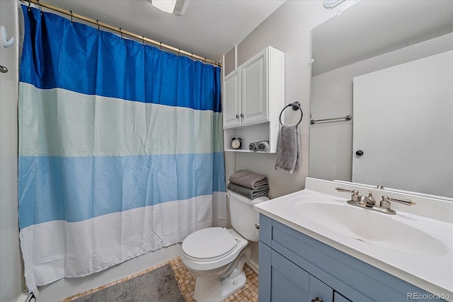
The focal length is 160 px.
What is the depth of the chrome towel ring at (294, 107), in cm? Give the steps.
Edges: (278, 116), (303, 116)
Real size ≈ 17.4 cm
Size in pixels = 303 - 278 = 25 px
Distance from the camera = focal length × real size / size in pixels = 160 × 17.4 / 25 = 111.4 cm
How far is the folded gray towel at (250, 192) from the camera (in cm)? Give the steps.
Edges: (227, 189), (268, 193)
Real size ≈ 34.4 cm
Size in pixels = √((268 - 227)² + (193 - 189)²) = 41 px
Distance from the camera = focal length × real size / size in pixels = 160 × 34.4 / 41 = 134.2 cm
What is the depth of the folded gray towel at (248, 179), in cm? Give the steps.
Edges: (231, 174), (268, 184)
Real size ≈ 32.6 cm
Size in pixels = √((268 - 231)² + (184 - 174)²) = 38 px
Distance from the camera = focal length × real size / size in pixels = 160 × 32.6 / 38 = 137.3 cm
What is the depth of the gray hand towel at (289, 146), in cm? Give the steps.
Edges: (291, 125), (286, 172)
Real size ≈ 33.4 cm
Size in pixels = √((291 - 286)² + (172 - 125)²) = 47 px
Distance from the camera = focal length × real size / size in pixels = 160 × 33.4 / 47 = 113.7 cm
